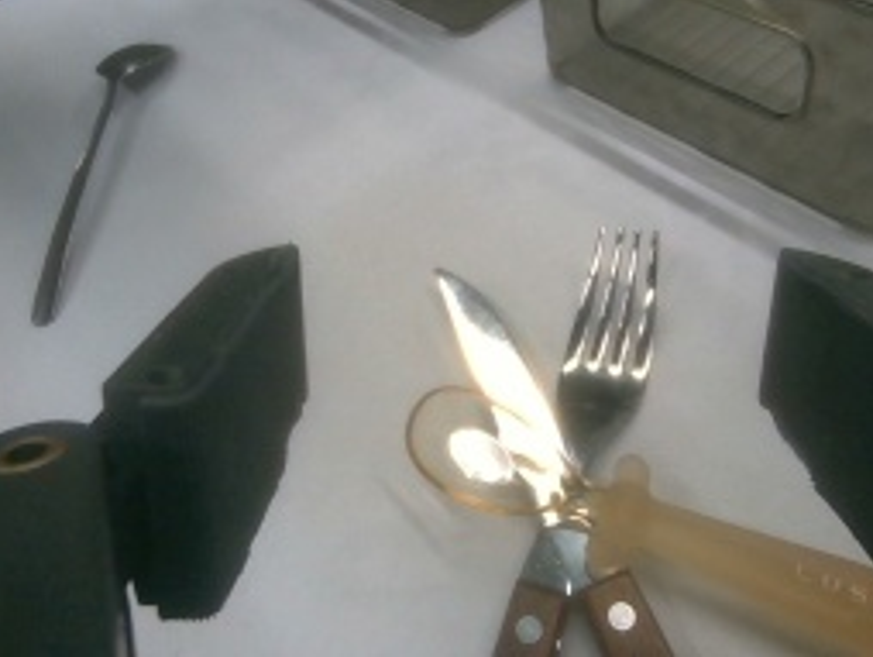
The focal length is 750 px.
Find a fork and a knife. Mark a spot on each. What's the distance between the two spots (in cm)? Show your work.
Fork: pixel (610, 335), depth ≈ 22.3 cm
Knife: pixel (555, 579), depth ≈ 17.2 cm
Offset across the image ≈ 5.5 cm
Depth offset = 22.3 − 17.2 = 5.1 cm
Distance = √(offset across the image² + depth offset²) = √(5.5² + 5.1²) = 7.5 cm
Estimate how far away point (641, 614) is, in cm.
16.0
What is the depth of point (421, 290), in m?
0.249
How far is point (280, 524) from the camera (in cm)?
20.0
